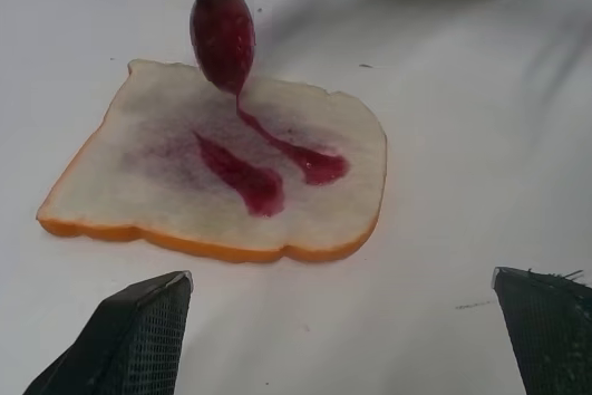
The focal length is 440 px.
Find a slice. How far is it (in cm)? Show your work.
Location: (175, 172)
Endpoints: (85, 144), (382, 189)
Size in the image = √((382 − 85)² + (189 − 144)²) = 300 px
True size ≈ 12.7 cm
Depth = focal length × true size / size in the image = 440 × 12.7 / 300 = 18.6 cm
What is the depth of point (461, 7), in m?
0.280
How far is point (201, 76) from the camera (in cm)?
21.3
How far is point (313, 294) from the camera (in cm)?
16.1
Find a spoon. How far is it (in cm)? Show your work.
Location: (222, 23)
Endpoints: (191, 35), (253, 35)
Size in the image = 253 − 191 = 62 px
True size ≈ 2.4 cm
Depth = focal length × true size / size in the image = 440 × 2.4 / 62 = 17.0 cm
